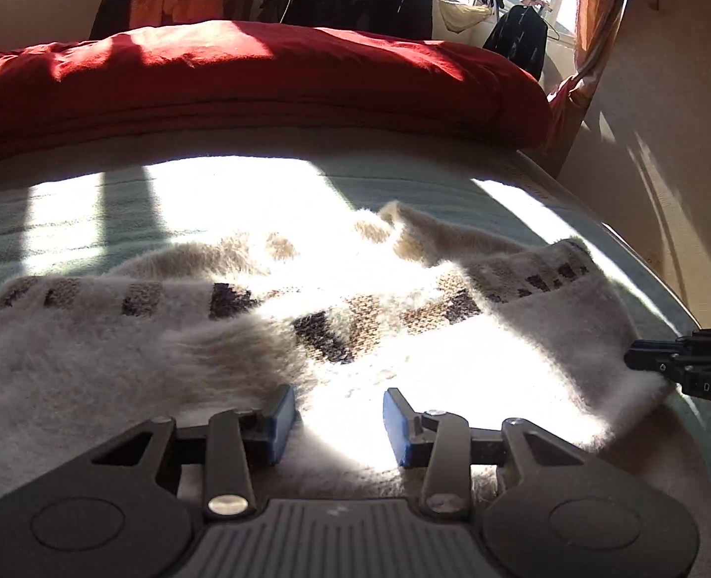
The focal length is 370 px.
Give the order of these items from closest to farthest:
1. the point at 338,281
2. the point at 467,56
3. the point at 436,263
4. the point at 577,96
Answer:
the point at 338,281
the point at 436,263
the point at 467,56
the point at 577,96

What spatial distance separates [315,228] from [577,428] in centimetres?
22.5

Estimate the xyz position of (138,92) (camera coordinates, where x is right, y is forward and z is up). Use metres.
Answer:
(-0.281, 0.378, 0.265)

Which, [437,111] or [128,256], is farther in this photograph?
[437,111]

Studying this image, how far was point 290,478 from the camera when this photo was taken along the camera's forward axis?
4.78 inches

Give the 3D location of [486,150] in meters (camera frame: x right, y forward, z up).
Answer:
(0.269, 0.689, 0.284)

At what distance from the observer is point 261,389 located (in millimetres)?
147

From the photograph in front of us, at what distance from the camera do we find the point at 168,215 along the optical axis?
277mm

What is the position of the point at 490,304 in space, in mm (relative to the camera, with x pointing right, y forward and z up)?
(86, 223, -9)

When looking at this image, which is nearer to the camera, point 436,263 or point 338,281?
point 338,281

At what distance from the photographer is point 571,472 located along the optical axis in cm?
6.0

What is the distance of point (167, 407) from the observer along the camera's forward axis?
0.130m

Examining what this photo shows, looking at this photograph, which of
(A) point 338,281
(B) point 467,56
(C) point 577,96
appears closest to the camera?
(A) point 338,281

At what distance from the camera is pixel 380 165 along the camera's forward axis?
0.442 meters

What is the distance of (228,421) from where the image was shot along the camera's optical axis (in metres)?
0.094

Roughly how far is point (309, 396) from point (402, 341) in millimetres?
59

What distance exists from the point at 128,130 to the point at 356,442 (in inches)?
18.69

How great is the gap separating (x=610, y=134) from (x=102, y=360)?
193.9 centimetres

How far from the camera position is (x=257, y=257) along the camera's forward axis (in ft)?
0.741

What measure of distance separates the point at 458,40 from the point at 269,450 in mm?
2582

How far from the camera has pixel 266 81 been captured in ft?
1.485

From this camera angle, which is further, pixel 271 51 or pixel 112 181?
pixel 271 51

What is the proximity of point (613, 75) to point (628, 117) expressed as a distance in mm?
235
